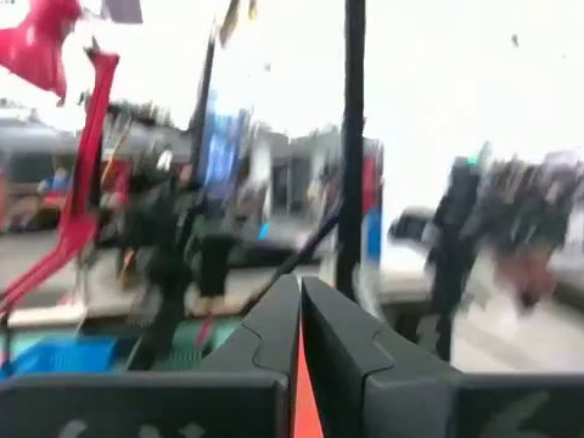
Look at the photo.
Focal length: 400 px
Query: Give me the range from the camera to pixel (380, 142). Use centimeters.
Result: 319.1 cm
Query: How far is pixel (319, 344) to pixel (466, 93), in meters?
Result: 3.536 m
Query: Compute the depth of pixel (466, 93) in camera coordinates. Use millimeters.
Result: 3187 mm
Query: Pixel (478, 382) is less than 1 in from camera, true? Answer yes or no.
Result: no
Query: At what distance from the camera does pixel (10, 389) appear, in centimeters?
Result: 3.3 cm
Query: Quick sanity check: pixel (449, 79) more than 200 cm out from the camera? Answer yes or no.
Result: yes
